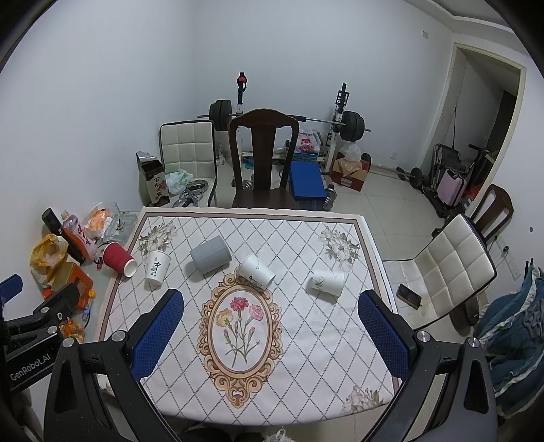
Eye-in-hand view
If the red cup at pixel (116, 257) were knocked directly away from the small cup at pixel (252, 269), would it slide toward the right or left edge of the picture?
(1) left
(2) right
(1) left
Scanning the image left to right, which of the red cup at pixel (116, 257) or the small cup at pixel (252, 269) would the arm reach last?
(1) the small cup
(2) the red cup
(1) the small cup
